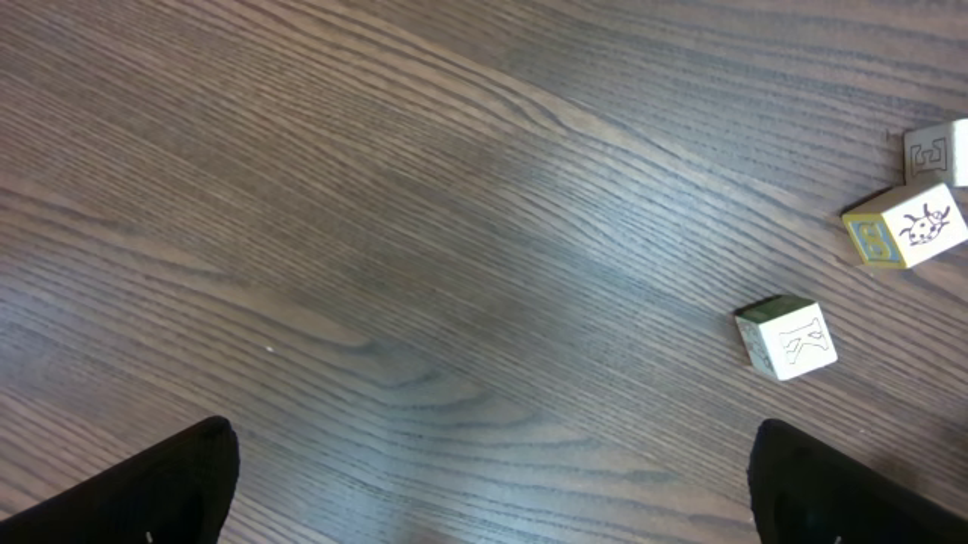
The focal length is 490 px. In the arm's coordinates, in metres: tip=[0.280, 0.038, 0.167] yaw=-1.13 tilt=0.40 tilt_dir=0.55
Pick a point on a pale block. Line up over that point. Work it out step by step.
Pale block: pixel (935, 144)
Spot straight below the gripper: (500, 316)
Error right in the picture ≈ 0.207 m
Error up in the picture ≈ 0.088 m
Picture right, in the arm's axes = (cos(yaw), sin(yaw)) = (cos(-1.13), sin(-1.13)) = (0.427, -0.904)
Picture up, in the arm's axes = (-sin(yaw), cos(yaw)) = (0.904, 0.427)
Move = error right * picture right + error up * picture up = 0.207 * (0.427, -0.904) + 0.088 * (0.904, 0.427) = (0.168, -0.150) m
New position = tip + move = (0.280, 0.038) + (0.168, -0.150) = (0.448, -0.112) m
Distance to move = sqrt(0.168^2 + (-0.150)^2) = 0.225 m
Lined up already (within 0.02 m)? 0.225 >= 0.02, so no
